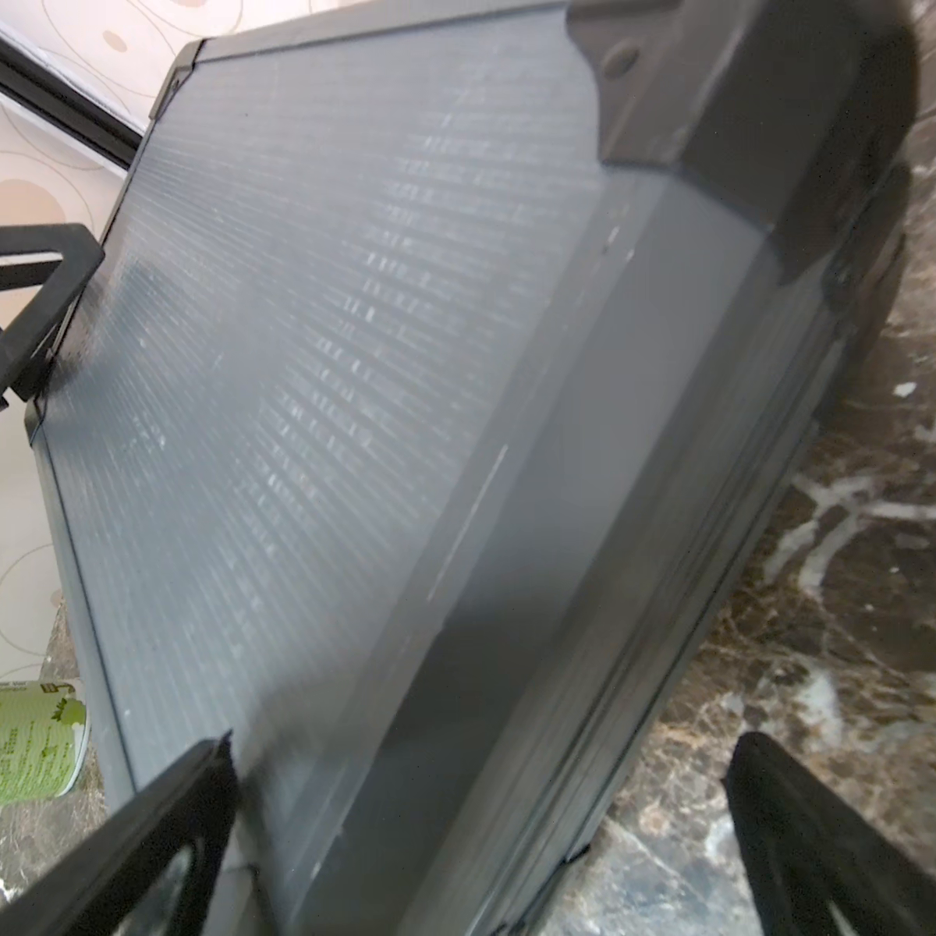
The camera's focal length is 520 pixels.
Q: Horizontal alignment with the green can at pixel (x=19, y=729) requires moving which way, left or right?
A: left
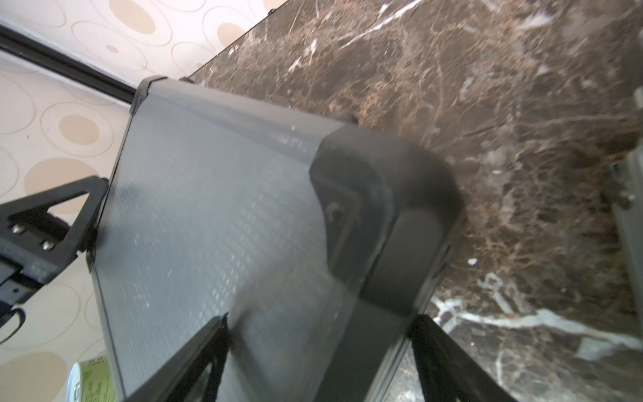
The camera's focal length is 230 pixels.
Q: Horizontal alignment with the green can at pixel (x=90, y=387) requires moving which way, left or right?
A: left
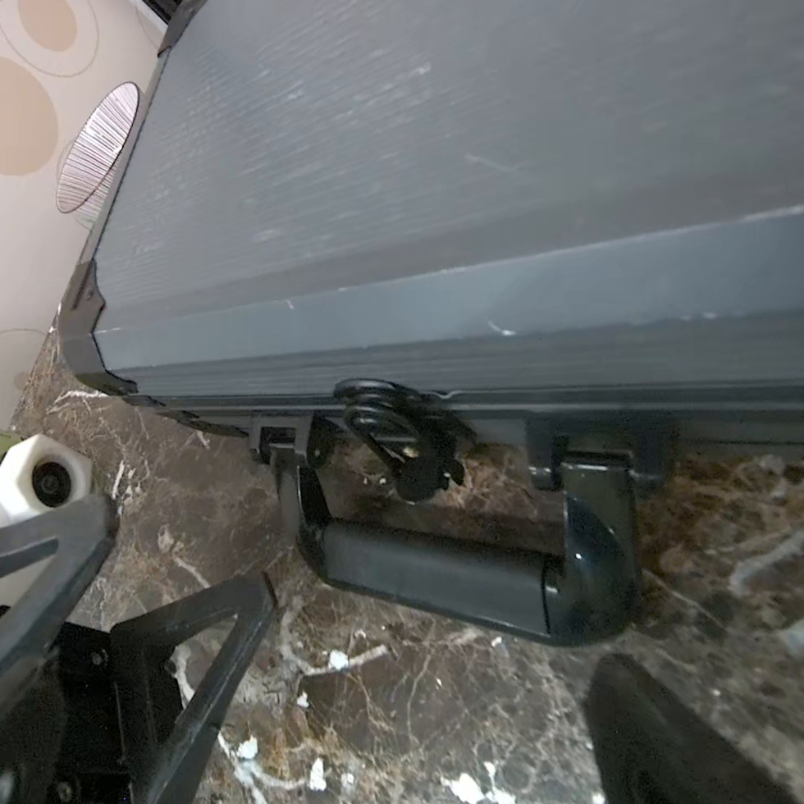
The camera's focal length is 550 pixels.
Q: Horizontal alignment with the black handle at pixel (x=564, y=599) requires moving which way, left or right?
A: right
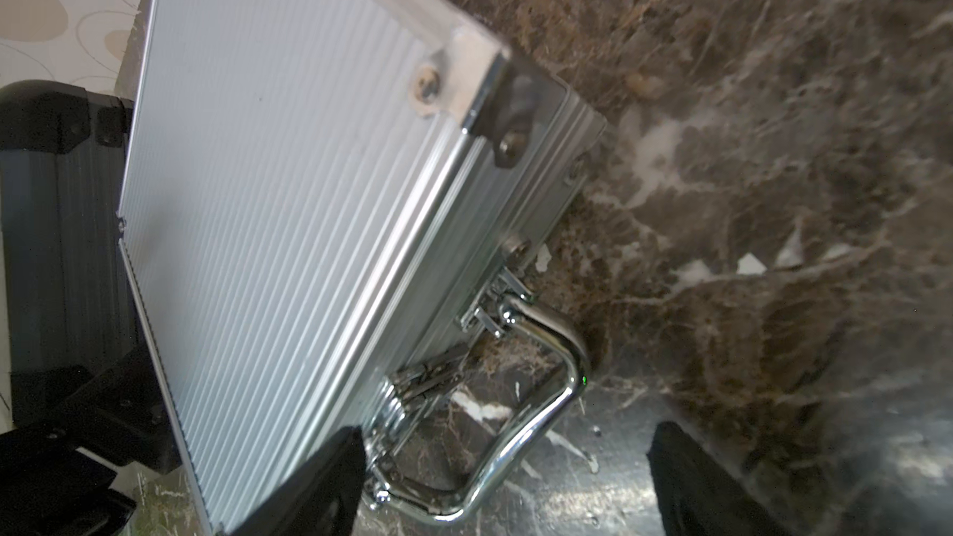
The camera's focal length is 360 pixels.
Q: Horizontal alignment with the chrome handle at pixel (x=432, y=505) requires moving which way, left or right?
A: left
